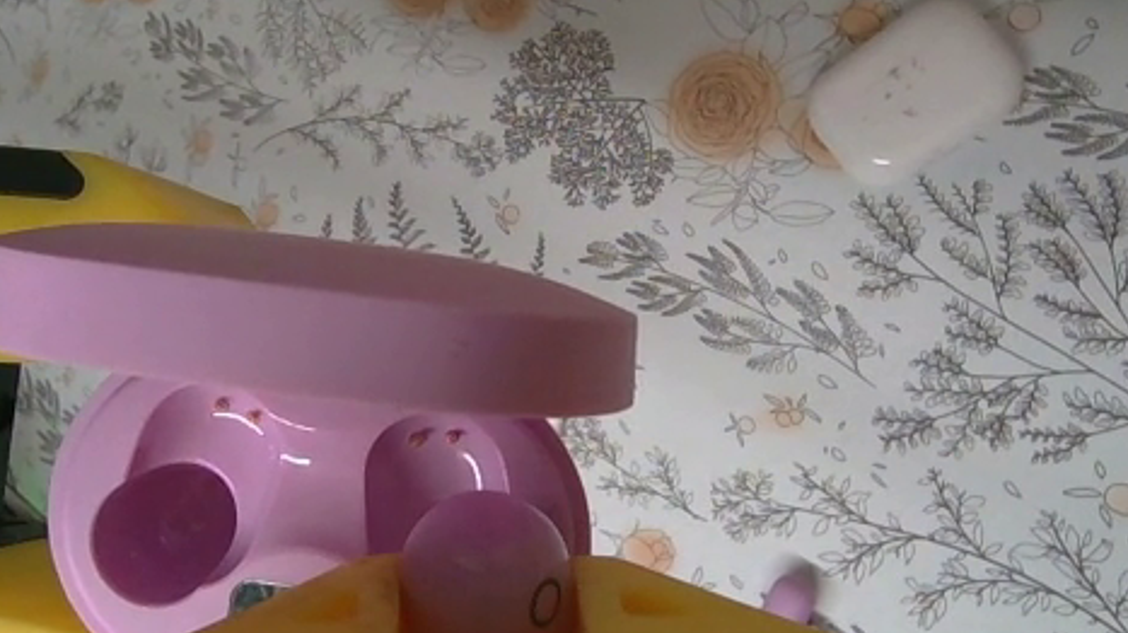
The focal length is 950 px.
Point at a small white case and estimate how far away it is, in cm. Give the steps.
Position in the image: (935, 76)
Endpoints: (875, 37), (955, 146)
Size in pixels = sqrt((955 - 875)^2 + (146 - 37)^2) = 135 px
Actual size ≈ 4.3 cm
Depth = focal length * actual size / size in pixels = 950 * 4.3 / 135 = 30.3 cm
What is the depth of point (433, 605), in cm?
8.0
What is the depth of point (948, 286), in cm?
29.8
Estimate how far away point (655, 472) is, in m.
0.34
